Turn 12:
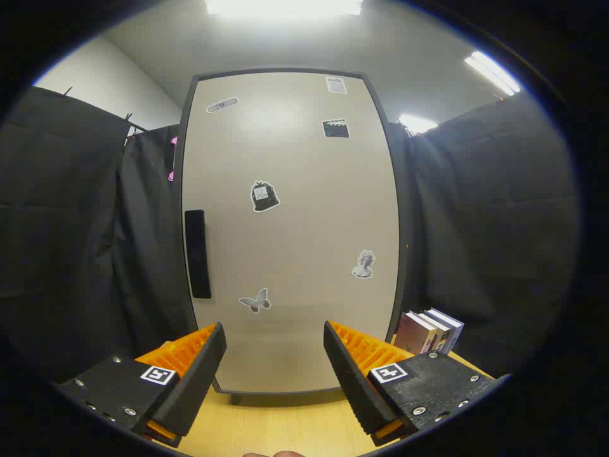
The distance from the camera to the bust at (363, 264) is 30.4 cm.
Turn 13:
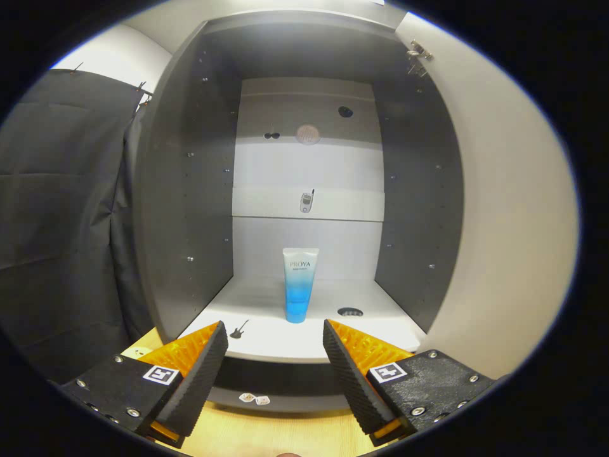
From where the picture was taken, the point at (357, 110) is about 43.9 cm away.
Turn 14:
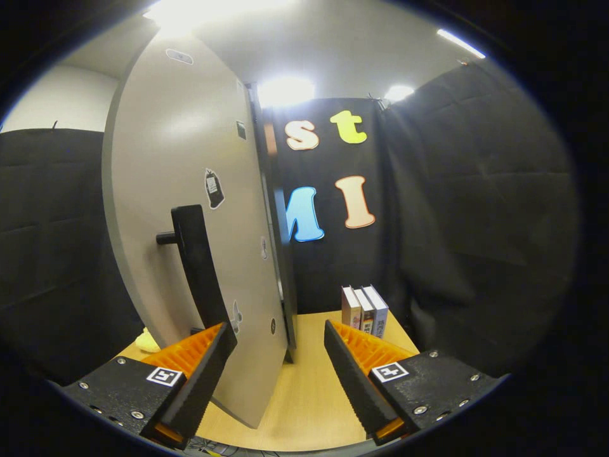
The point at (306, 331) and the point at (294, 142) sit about 105.6 cm from each other.
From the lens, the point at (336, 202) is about 105.4 cm away.
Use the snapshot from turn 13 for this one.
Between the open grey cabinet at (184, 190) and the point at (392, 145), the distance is 41.9 cm.
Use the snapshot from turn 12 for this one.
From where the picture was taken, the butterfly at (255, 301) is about 28.5 cm away.
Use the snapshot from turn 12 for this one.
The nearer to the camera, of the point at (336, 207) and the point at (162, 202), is the point at (336, 207).
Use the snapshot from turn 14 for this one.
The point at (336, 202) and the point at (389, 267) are 51.0 cm apart.
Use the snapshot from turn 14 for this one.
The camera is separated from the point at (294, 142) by 102.6 cm.
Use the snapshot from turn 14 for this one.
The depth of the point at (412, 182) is 94.3 cm.
